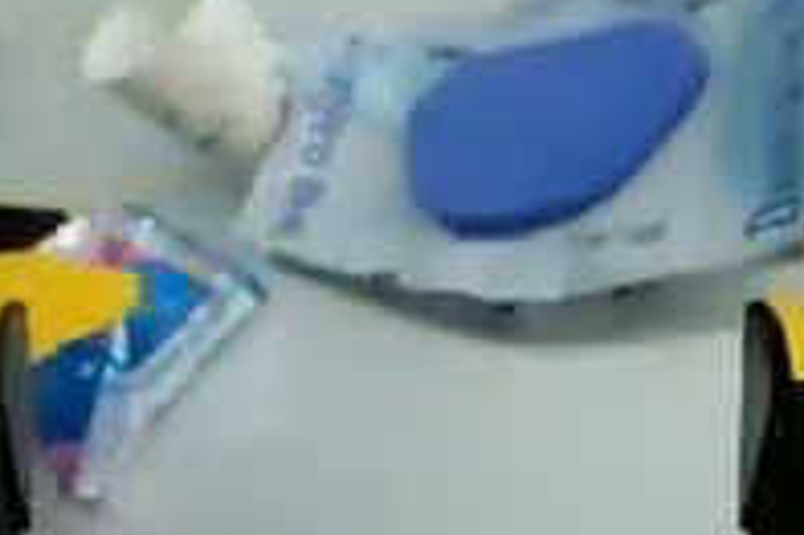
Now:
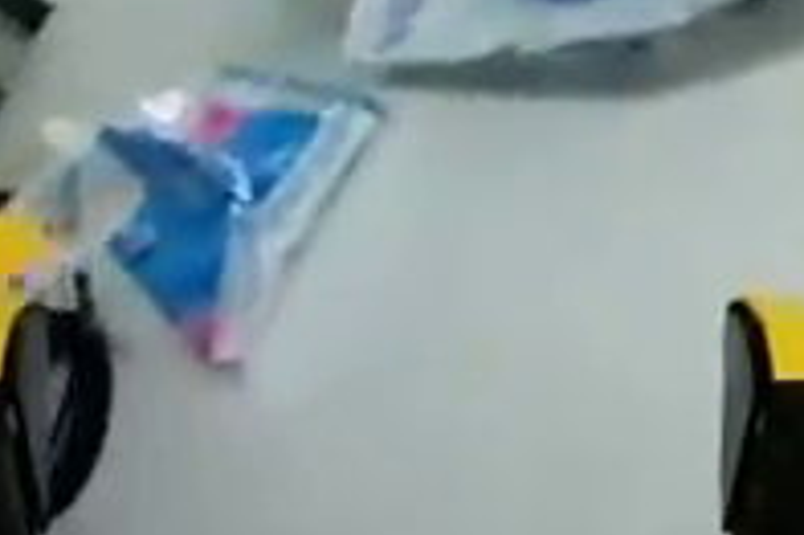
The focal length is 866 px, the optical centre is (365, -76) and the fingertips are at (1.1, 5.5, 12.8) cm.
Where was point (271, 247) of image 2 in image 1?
[141, 403]
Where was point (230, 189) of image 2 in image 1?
[109, 343]
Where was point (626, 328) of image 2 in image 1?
out of view
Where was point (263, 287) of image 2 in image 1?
[129, 438]
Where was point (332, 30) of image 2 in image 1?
[233, 198]
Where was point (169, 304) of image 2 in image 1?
[42, 427]
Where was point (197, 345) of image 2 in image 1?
[60, 476]
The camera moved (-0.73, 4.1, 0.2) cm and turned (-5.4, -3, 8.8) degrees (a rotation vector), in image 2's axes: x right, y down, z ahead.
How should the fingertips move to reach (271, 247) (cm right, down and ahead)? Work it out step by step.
Same point in image 1: (141, 403)
Lens distortion: too large to triangulate
Depth by eye ≈ 27.4 cm
Right of the camera ≈ -3.2 cm
Down from the camera ≈ 10.8 cm
From the fingertips = (right, down, depth) − fingertips = (-3.2, 10.8, 27.4) − (1.1, 5.5, 12.8) = (-4.3, 5.3, 14.6) cm
Would closing now pinch that exact spot? no
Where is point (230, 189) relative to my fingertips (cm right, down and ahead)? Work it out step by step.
Same point in image 1: (109, 343)
Lens distortion: too large to triangulate
Depth by eye ≈ 29.5 cm
Right of the camera ≈ -4.8 cm
Down from the camera ≈ 9.4 cm
From the fingertips = (right, down, depth) − fingertips = (-4.8, 9.4, 29.5) − (1.1, 5.5, 12.8) = (-5.9, 3.9, 16.7) cm
Would closing now pinch that exact spot? no
